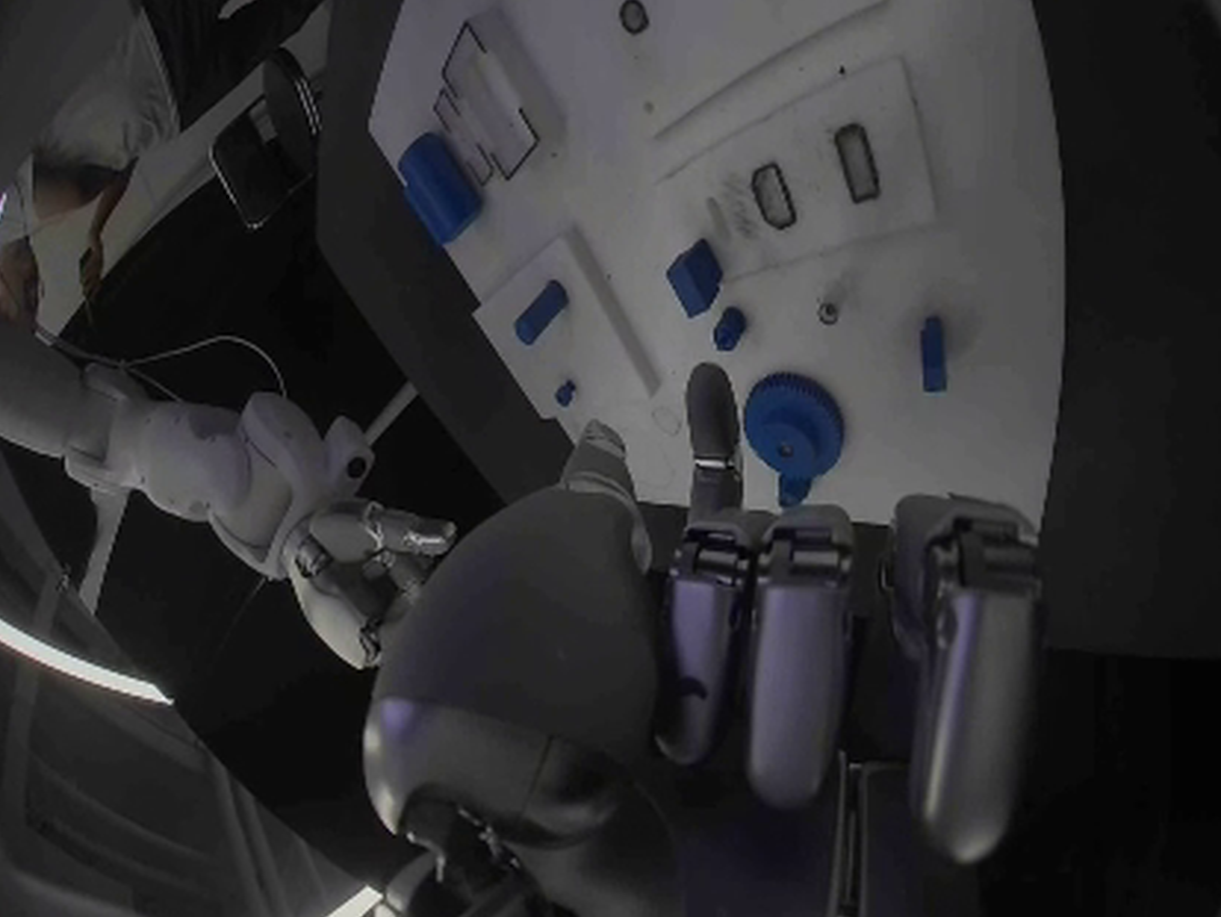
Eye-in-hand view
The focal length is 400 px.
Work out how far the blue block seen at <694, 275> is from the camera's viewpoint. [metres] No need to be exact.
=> 0.17 metres.
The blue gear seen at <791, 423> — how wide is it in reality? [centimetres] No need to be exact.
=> 5 centimetres.
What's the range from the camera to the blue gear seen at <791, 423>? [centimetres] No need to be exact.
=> 20 centimetres.
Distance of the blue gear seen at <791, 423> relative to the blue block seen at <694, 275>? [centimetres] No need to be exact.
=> 8 centimetres.
